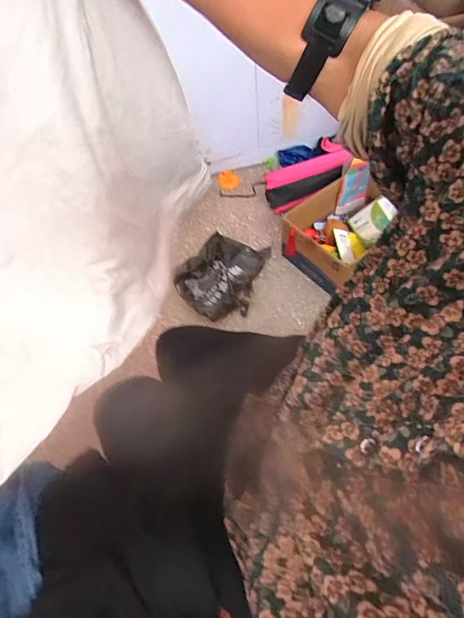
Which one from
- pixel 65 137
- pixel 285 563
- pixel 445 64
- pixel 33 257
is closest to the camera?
pixel 445 64

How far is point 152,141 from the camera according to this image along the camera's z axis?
16.39 inches

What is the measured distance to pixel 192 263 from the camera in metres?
1.234

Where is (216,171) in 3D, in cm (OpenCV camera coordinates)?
(-6.8, -58.6, 144.8)

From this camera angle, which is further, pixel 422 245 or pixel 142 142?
pixel 142 142

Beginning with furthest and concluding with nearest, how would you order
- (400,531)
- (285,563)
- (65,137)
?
(65,137) > (285,563) > (400,531)

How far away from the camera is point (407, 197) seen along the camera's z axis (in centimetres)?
25.5

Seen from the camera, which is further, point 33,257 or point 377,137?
point 33,257

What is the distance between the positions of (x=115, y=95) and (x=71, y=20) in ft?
0.231

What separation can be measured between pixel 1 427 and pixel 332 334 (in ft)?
1.168

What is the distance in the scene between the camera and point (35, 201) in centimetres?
34.5

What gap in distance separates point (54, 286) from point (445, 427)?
15.31 inches

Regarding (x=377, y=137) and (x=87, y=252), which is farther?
(x=87, y=252)

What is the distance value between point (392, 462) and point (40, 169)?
0.363m

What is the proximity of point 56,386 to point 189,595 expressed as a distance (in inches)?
11.76

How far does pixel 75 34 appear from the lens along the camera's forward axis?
295mm

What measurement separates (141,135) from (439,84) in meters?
0.307

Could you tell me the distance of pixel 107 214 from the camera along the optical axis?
1.254 feet

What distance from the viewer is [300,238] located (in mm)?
1072

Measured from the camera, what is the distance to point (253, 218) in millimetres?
1340

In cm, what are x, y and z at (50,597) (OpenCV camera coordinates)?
(-22.2, 34.8, 47.0)

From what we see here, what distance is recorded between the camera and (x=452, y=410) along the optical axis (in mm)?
178

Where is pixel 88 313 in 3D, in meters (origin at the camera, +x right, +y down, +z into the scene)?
(-0.173, 0.001, 0.431)
